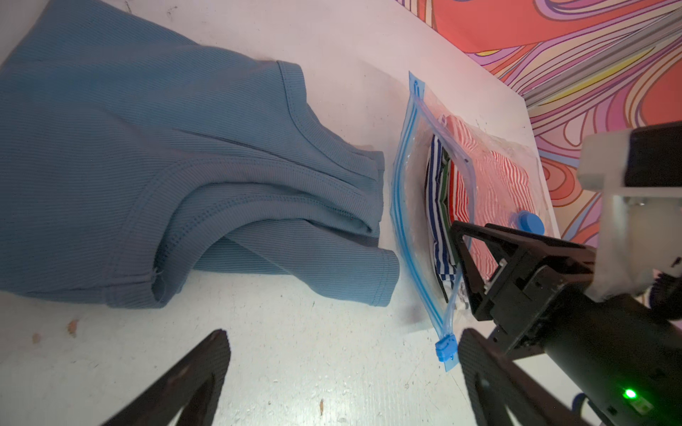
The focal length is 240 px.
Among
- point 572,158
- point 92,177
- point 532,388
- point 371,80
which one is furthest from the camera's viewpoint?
point 572,158

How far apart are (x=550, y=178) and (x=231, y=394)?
82.7 centimetres

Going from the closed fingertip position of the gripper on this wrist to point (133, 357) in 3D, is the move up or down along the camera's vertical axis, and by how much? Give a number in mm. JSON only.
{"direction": "down", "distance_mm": 28}

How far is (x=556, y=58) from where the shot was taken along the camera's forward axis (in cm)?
57.0

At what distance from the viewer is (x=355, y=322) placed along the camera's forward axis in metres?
0.217

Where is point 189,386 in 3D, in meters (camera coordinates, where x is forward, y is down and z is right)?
(0.075, 0.052, -0.048)

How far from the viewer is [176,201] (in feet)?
0.444

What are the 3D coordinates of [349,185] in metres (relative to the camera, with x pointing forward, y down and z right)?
(0.211, -0.020, 0.007)

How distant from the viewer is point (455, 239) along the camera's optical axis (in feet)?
0.730

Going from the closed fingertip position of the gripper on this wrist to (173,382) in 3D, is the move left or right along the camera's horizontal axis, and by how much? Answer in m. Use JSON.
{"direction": "left", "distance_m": 0.049}

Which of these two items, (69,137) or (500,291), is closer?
(69,137)

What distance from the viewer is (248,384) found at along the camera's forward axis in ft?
0.531

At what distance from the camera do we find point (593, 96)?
586 mm

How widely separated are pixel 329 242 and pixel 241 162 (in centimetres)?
8.2

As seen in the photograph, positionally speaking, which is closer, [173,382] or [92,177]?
[173,382]

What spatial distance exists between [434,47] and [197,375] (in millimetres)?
521

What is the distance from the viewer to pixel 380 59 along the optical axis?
32.8 centimetres

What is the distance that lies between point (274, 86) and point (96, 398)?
0.211m

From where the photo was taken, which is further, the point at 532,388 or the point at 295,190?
the point at 295,190

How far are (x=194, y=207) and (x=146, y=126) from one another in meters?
0.060

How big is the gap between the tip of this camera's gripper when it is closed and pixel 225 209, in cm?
10.3

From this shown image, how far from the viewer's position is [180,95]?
0.531ft

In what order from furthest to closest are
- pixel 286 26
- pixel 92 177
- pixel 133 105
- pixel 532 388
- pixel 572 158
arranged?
pixel 572 158 > pixel 286 26 > pixel 133 105 > pixel 92 177 > pixel 532 388

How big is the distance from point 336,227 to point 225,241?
0.086 metres

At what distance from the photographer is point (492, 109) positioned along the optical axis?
0.510 metres

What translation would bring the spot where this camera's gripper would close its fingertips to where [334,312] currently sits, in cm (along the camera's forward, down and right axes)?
(11.2, 3.4, -0.7)

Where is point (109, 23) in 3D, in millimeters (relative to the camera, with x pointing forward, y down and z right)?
(152, -111, -149)
